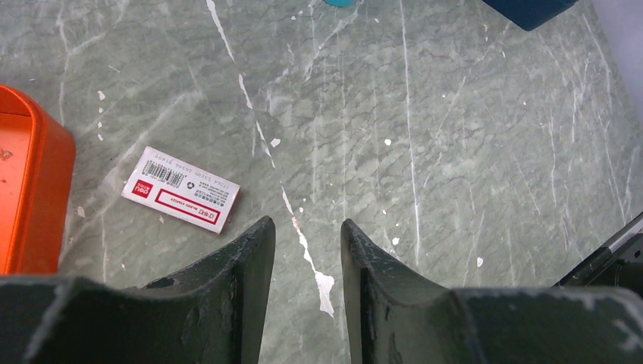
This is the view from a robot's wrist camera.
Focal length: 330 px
Input: If the camera were level and pointing due north, would the small white labelled box @ (170,186) be toward the east or west?
Output: west
Input: Is the pixel column number of the orange tray @ (36,142) higher than that of the image's centre column?
Output: no
